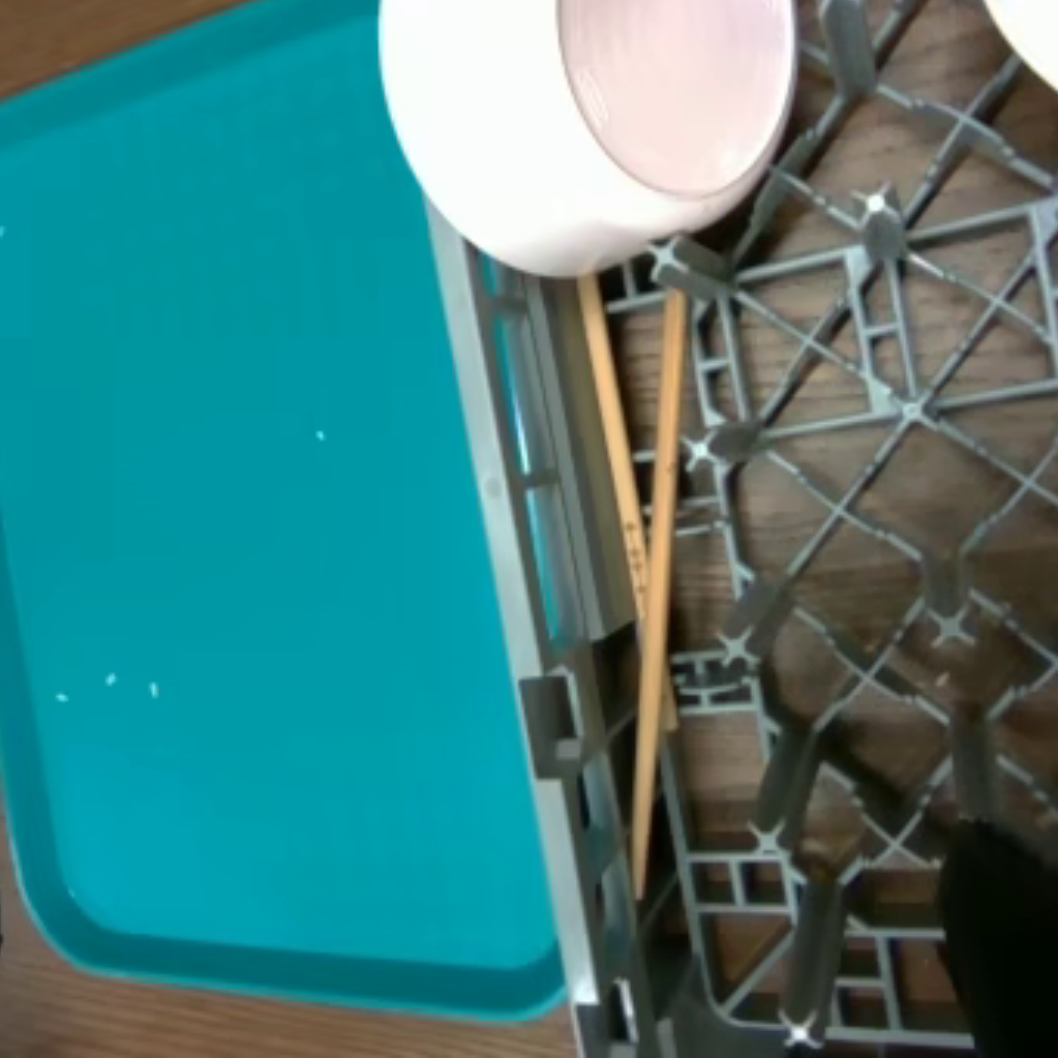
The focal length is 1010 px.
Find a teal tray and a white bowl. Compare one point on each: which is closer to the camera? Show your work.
Teal tray: at (262, 743), depth ~ 44.3 cm
White bowl: at (584, 54), depth ~ 23.3 cm
Compare the depths: 23.3 < 44.3
Closer: white bowl
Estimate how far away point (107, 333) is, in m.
0.46
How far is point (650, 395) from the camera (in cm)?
34.9
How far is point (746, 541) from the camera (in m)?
0.34
